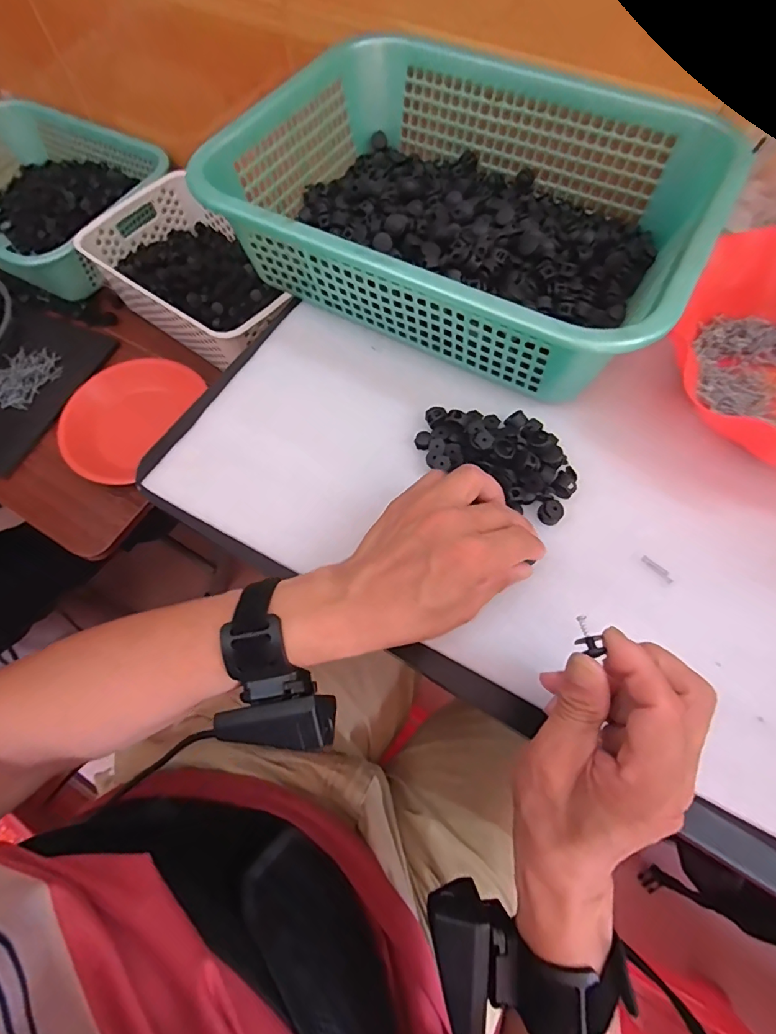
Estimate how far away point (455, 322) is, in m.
0.374
